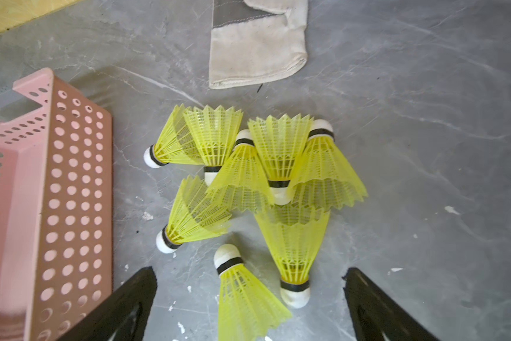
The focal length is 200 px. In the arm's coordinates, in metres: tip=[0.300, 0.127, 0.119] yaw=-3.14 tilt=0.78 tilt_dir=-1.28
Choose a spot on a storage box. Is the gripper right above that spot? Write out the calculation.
Storage box: pixel (75, 183)
Going straight down, the gripper lands at: (271, 256)
Offset right in the picture ~ -0.208 m
Offset up in the picture ~ 0.062 m
Picture right, in the arm's axes = (cos(yaw), sin(yaw)) = (cos(-3.14), sin(-3.14)) = (-1.000, -0.002)
Picture up, in the arm's axes = (-sin(yaw), cos(yaw)) = (0.002, -1.000)
Move = offset right * picture right + offset up * picture up = -0.208 * (-1.000, -0.002) + 0.062 * (0.002, -1.000) = (0.208, -0.062) m
Goal = tip + move = (0.300, 0.127) + (0.208, -0.062) = (0.508, 0.065) m
Distance to move = sqrt(0.208**2 + (-0.062)**2) = 0.217 m
Lined up (within 0.02 m)? 0.217 >= 0.02, so no
